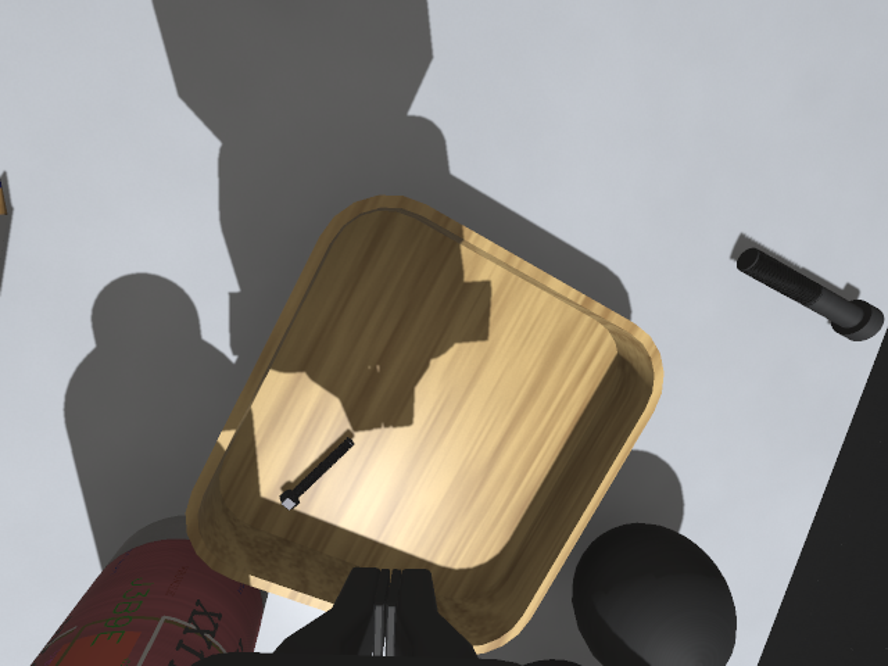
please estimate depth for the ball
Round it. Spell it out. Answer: Seven inches.
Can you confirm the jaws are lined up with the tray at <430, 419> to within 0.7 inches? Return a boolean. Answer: False
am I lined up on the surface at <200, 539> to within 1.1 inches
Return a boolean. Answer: False
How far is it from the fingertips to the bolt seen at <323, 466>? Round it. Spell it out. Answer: Two inches.
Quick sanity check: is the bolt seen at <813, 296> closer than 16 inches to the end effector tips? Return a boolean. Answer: True
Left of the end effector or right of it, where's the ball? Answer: Right.
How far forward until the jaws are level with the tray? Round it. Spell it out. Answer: Two inches.
